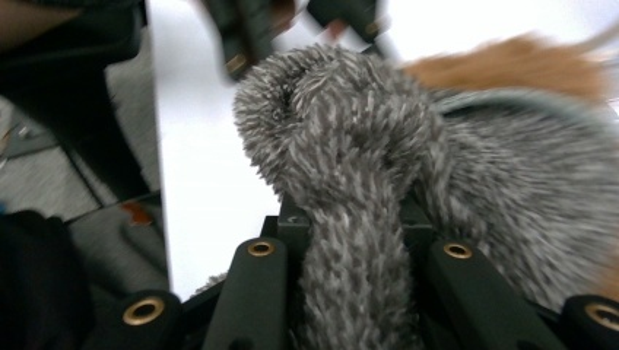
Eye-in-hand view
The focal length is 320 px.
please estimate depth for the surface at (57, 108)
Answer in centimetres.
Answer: It's roughly 32.9 cm from the lens.
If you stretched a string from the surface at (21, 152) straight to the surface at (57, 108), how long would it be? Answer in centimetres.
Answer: roughly 107.8 cm
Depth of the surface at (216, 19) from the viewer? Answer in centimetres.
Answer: The camera is 14.4 cm from the surface at (216, 19).
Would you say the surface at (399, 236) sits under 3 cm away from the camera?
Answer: nope
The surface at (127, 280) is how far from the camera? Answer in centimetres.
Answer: Its depth is about 28.7 cm.
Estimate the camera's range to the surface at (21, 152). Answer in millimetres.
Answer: The depth is 1105 mm.
